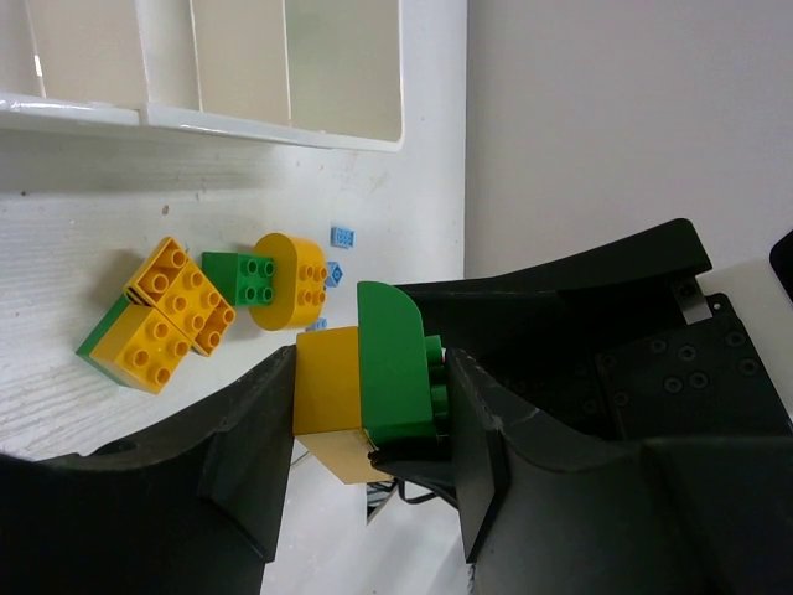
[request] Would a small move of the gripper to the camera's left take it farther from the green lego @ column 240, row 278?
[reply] No.
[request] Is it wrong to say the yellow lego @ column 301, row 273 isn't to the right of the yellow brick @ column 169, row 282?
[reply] Yes.
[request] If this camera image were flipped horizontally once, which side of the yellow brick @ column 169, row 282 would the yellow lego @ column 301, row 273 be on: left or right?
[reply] Left.
